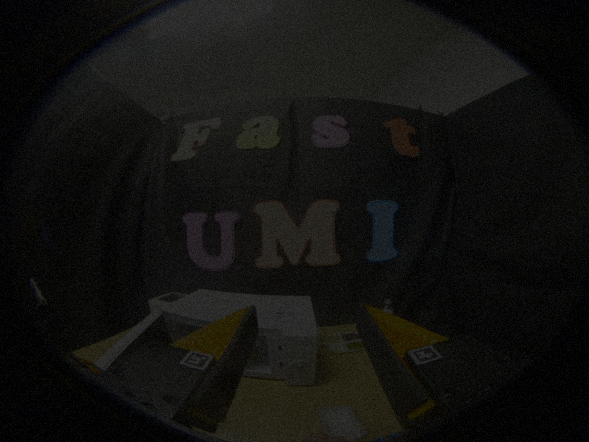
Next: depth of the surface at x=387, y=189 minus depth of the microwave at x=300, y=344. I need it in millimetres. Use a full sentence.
With the microwave at x=300, y=344 set to zero depth, the surface at x=387, y=189 sits at 470 mm.

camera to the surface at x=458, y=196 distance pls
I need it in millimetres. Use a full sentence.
Seen from the camera, the surface at x=458, y=196 lies at a depth of 746 mm.

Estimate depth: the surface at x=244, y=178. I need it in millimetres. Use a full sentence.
The camera's distance to the surface at x=244, y=178 comes out to 853 mm.

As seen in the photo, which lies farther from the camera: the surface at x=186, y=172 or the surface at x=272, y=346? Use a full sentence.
Out of the surface at x=186, y=172 and the surface at x=272, y=346, the one further from the camera is the surface at x=186, y=172.

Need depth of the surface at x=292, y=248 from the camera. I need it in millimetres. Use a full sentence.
The camera's distance to the surface at x=292, y=248 comes out to 821 mm.

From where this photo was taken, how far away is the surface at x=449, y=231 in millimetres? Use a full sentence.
The surface at x=449, y=231 appears at a camera distance of 777 mm.

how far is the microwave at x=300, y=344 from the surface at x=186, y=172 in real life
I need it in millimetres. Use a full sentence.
Measured in 3D, the distance from the surface at x=186, y=172 to the microwave at x=300, y=344 is 950 mm.

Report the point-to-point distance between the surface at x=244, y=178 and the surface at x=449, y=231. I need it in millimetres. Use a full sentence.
The 3D distance between the surface at x=244, y=178 and the surface at x=449, y=231 comes to 1054 mm.

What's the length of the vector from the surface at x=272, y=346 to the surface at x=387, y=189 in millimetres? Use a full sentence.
The distance from the surface at x=272, y=346 to the surface at x=387, y=189 is 829 mm.

